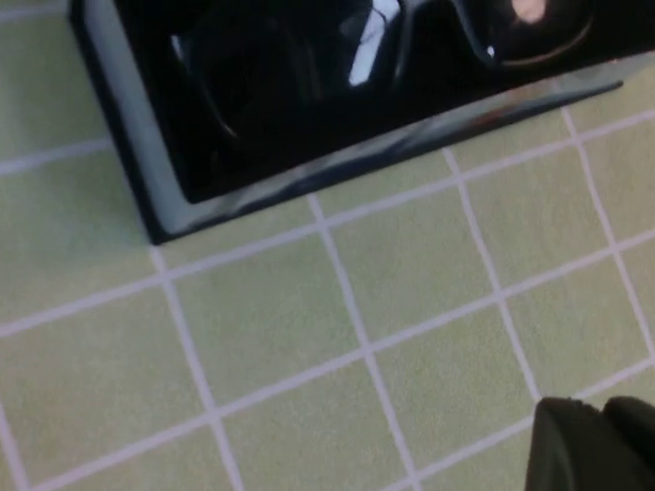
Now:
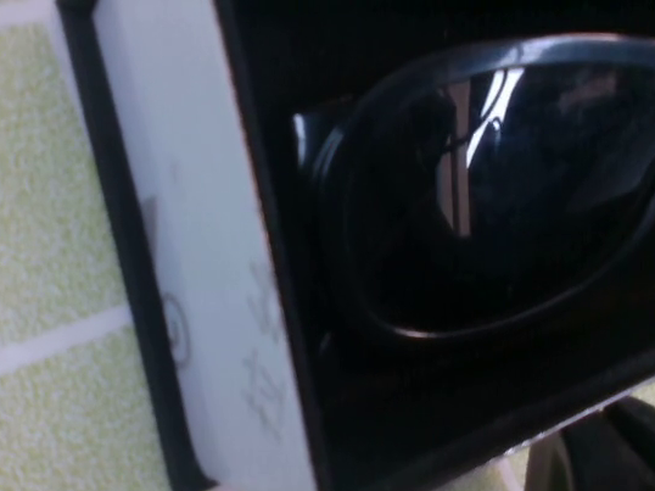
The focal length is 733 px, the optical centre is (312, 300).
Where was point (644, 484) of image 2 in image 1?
on the gripper
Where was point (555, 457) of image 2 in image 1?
on the gripper
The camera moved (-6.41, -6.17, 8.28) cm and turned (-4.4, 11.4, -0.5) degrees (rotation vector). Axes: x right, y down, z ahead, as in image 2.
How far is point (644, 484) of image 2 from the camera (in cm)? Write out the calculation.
Same point in image 1: it moves with the camera, so can't triangulate
Depth by eye ~ 9.0 cm
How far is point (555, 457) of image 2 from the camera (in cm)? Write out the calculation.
Same point in image 1: it moves with the camera, so can't triangulate
Depth by eye ~ 10.2 cm
